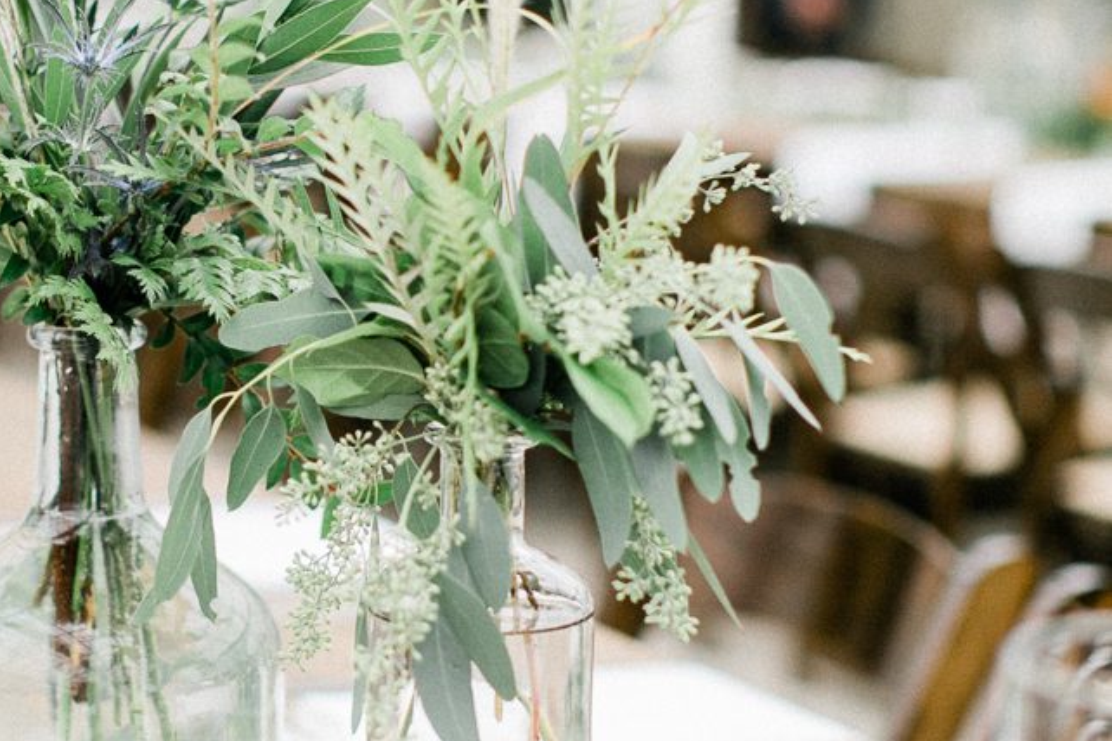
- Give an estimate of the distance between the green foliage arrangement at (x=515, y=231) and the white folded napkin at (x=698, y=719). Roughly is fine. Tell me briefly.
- Around 2 ft, point to point.
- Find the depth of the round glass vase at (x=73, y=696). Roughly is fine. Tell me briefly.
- Close to 5 ft.
